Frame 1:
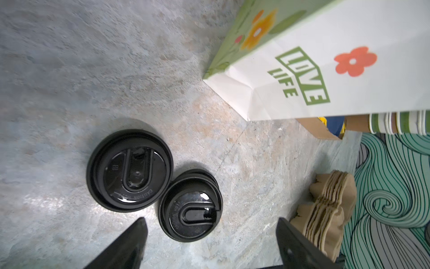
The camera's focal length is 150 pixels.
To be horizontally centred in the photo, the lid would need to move right.
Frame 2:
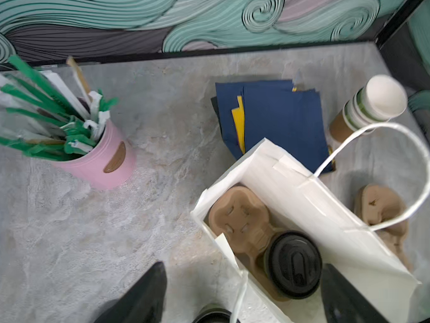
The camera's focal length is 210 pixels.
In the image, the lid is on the right.
